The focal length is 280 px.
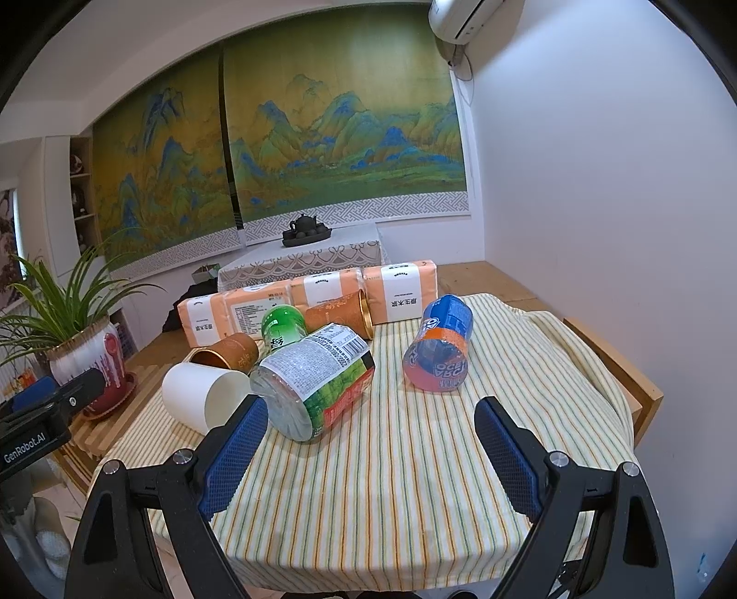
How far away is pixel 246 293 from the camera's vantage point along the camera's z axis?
436 millimetres

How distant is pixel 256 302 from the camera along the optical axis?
0.438 meters

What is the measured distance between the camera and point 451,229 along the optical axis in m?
1.756

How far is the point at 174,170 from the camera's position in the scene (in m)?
1.491

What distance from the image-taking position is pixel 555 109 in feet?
2.238

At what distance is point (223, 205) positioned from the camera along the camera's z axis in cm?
164.0

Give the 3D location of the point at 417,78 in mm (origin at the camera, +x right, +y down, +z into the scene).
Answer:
(308, -1542, 1308)

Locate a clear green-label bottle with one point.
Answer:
[283, 327]

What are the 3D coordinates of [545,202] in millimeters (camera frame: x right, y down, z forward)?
(762, -508, 981)

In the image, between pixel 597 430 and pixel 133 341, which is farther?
pixel 133 341

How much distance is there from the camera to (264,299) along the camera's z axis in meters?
0.437

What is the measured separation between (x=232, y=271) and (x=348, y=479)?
113.6cm

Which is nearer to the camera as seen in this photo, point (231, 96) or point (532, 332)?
point (532, 332)

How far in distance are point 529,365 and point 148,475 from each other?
13.86 inches

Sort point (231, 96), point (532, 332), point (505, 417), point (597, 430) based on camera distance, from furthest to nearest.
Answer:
point (231, 96), point (532, 332), point (597, 430), point (505, 417)

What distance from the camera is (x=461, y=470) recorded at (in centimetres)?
19.9

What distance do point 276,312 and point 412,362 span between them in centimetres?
21.1

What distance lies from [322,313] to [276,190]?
1.580 m

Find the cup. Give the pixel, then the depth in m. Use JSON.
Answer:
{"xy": [203, 396], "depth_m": 0.220}

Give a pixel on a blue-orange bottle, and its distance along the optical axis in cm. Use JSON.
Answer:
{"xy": [440, 346], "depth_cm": 27.2}
